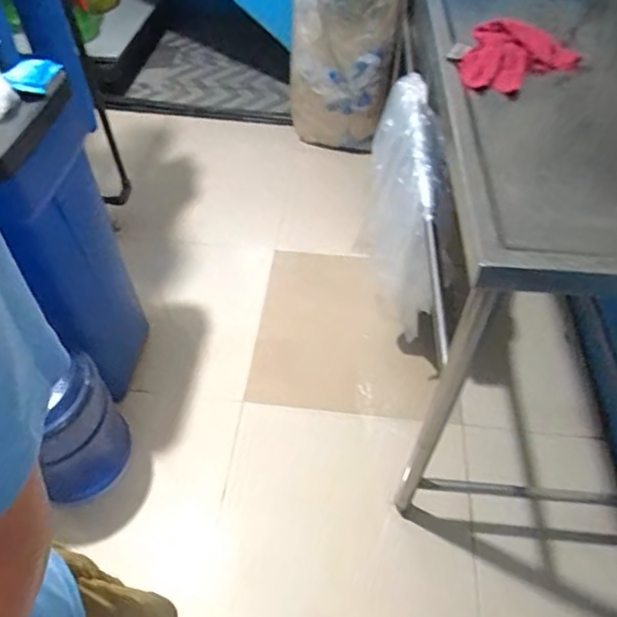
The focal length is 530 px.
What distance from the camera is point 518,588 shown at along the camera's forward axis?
120.4 cm

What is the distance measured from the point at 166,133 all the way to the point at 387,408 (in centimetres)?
147.7

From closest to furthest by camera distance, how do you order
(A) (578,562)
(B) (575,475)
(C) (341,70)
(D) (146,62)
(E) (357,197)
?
1. (A) (578,562)
2. (B) (575,475)
3. (E) (357,197)
4. (C) (341,70)
5. (D) (146,62)

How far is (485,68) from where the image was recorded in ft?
2.857

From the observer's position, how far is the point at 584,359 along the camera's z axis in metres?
1.569

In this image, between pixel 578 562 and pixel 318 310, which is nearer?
pixel 578 562

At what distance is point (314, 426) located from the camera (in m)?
1.497

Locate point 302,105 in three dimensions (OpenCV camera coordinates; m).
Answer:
(-0.025, -0.799, 2.068)

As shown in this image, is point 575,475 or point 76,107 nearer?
point 76,107

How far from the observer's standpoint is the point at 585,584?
1.184 m

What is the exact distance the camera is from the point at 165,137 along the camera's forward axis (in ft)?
7.400

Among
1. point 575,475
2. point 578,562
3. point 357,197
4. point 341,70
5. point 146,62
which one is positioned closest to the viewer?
point 578,562

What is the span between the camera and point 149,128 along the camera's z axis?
2.272m

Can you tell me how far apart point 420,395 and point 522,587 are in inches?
24.01

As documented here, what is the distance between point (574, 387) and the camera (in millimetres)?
1617

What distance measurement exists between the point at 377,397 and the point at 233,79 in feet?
5.448

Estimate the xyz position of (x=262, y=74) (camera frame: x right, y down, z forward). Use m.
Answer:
(-0.211, -1.088, 2.440)

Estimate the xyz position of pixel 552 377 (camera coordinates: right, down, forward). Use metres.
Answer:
(0.761, 0.214, 1.638)

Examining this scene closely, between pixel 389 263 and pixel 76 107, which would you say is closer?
pixel 76 107

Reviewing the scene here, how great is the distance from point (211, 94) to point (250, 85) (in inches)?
7.45

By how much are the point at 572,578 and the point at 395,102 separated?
132.6 cm

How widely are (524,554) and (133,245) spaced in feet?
5.730

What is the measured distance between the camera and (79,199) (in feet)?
4.004
